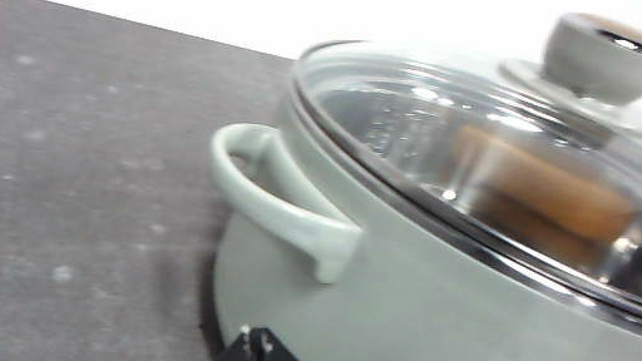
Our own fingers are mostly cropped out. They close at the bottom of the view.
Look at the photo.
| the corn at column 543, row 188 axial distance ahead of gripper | 18.9 cm |
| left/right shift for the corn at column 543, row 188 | 15.8 cm right |
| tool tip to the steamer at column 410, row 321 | 7.2 cm |
